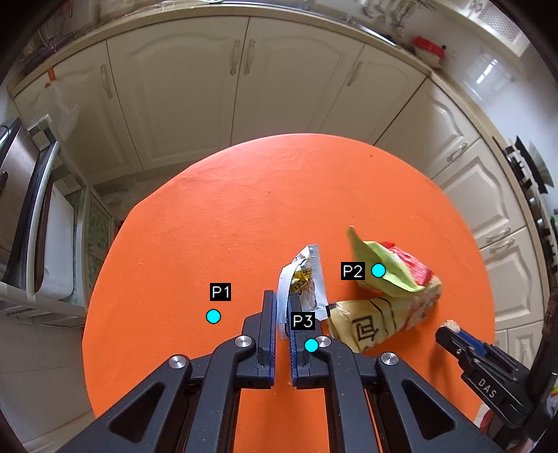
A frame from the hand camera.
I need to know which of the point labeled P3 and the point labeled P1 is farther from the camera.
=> The point labeled P1.
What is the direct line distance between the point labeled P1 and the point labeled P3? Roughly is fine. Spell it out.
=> One hundred eight millimetres.
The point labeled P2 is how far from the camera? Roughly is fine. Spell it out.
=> One hundred forty-one millimetres.
